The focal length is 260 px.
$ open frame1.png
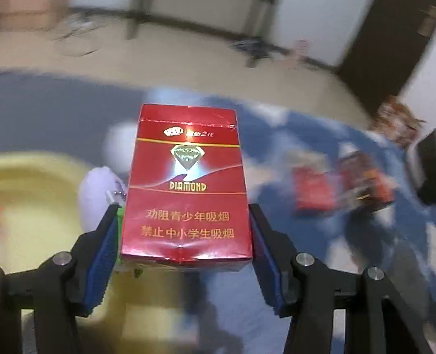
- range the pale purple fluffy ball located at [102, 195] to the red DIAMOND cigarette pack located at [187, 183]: 2.4 inches
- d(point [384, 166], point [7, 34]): 74.8 inches
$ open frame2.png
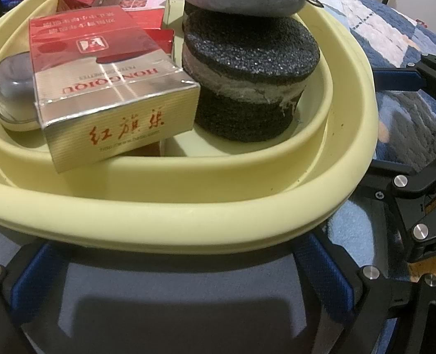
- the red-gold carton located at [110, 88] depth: 2.7 inches
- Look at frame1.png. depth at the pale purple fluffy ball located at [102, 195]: 5.4 inches
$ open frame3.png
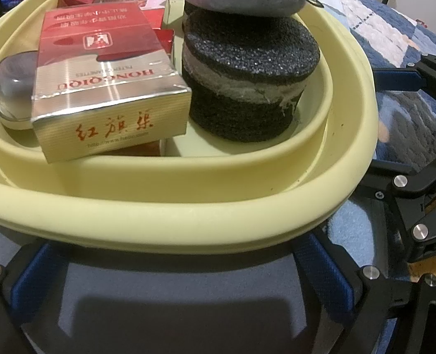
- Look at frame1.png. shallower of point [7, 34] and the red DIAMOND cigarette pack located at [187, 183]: the red DIAMOND cigarette pack located at [187, 183]
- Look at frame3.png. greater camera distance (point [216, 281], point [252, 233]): point [216, 281]
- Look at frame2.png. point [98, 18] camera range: 3.7 inches
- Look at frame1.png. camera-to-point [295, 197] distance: 11.6 inches
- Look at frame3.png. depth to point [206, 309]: 3.7 inches
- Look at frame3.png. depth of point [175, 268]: 3.9 inches
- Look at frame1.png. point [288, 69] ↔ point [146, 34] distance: 40.8 inches
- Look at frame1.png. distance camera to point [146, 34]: 54.2 inches
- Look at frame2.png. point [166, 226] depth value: 2.7 inches
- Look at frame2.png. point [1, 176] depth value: 3.3 inches
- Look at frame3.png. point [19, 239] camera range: 3.5 inches
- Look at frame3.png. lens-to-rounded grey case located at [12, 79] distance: 3.3 inches
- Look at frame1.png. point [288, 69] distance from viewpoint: 66.9 inches
